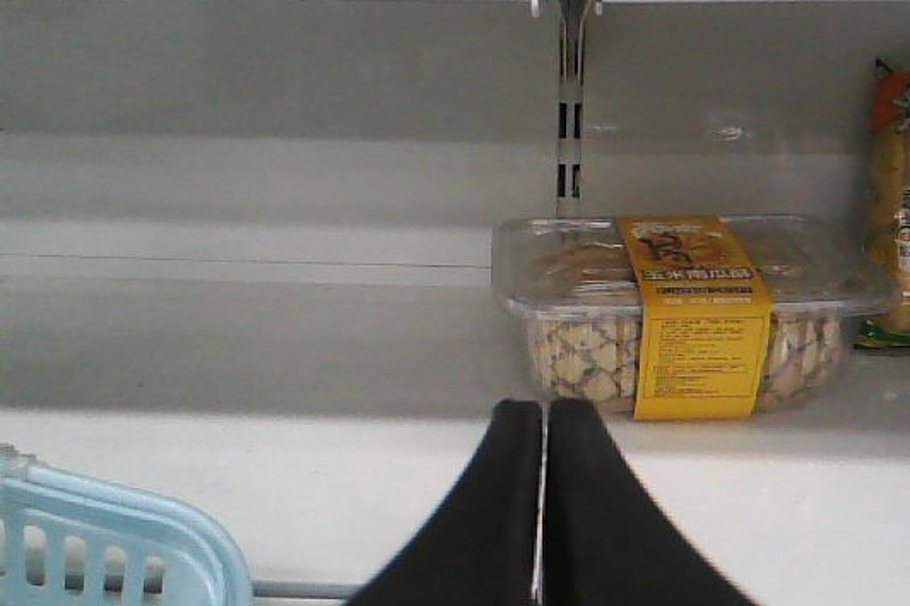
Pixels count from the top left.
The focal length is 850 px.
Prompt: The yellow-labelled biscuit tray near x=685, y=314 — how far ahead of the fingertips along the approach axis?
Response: about 33.2 cm

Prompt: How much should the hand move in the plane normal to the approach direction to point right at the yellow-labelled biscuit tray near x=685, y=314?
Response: 8.1 cm right, 13.6 cm down

